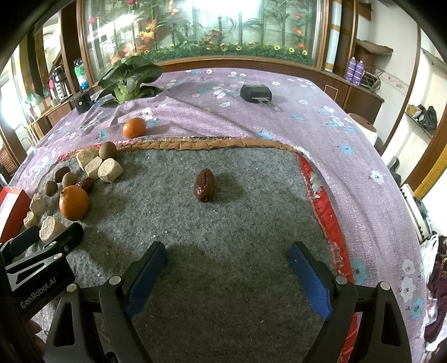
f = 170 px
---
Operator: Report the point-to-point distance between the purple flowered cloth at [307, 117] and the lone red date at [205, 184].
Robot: I get 22.9 cm.
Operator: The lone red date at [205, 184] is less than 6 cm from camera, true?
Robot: No
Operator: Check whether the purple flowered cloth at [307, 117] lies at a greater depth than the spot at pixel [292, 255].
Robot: Yes
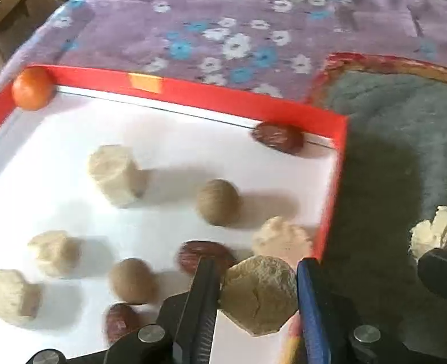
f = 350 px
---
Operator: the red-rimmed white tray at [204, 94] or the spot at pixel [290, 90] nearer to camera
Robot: Closer: the red-rimmed white tray at [204, 94]
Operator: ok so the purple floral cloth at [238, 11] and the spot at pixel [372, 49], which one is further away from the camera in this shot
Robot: The purple floral cloth at [238, 11], I'd say.
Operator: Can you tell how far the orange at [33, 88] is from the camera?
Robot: 24.1 cm from the camera.
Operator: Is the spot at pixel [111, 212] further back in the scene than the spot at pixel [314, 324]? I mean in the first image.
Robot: Yes
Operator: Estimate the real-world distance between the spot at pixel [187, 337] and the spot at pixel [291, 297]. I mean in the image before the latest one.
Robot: Around 7.1 cm, point to point.
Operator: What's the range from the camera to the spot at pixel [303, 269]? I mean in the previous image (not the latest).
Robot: It's 8.7 cm away.
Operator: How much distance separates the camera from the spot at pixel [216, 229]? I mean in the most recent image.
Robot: That's 18.3 cm.
